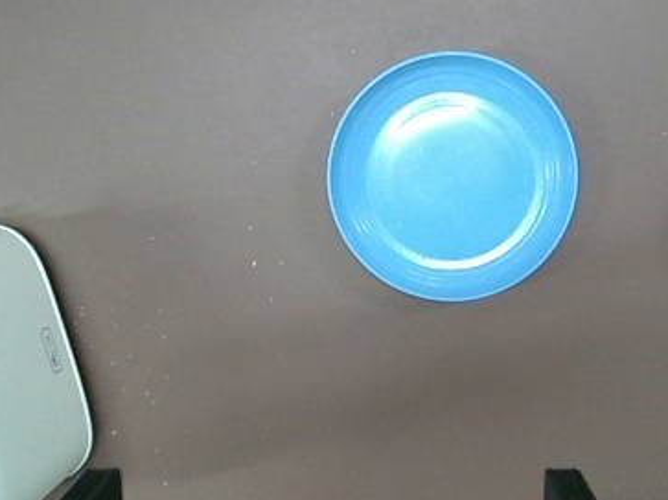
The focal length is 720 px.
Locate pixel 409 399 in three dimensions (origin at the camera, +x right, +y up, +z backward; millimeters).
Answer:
(66, -128, -616)

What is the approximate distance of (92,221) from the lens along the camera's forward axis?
2.054 ft

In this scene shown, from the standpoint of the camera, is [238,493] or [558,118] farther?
[238,493]

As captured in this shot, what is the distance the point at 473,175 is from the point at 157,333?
0.304 m

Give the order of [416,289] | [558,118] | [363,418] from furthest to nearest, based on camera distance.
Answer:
1. [363,418]
2. [416,289]
3. [558,118]

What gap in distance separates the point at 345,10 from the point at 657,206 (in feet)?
1.001

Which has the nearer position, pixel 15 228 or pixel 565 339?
pixel 565 339

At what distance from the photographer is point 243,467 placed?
64.2cm

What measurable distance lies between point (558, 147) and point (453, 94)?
9.4 cm

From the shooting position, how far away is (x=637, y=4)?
550mm

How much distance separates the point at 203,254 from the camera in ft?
2.031

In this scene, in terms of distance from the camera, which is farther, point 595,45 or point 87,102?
point 87,102

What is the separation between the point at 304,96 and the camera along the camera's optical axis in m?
0.591

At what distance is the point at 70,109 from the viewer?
61.5cm

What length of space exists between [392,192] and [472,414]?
0.666 feet

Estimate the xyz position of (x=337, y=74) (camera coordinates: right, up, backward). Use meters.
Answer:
(0.004, 0.146, -0.585)

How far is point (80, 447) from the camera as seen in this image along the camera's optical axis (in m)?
0.622

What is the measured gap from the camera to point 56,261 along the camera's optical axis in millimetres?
634

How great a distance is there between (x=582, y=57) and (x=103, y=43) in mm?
398

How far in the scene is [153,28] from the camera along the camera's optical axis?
0.597 metres

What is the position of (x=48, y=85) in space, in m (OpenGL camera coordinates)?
(-0.241, 0.141, -0.614)

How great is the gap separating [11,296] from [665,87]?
0.546 metres

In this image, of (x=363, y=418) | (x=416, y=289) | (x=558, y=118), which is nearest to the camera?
(x=558, y=118)
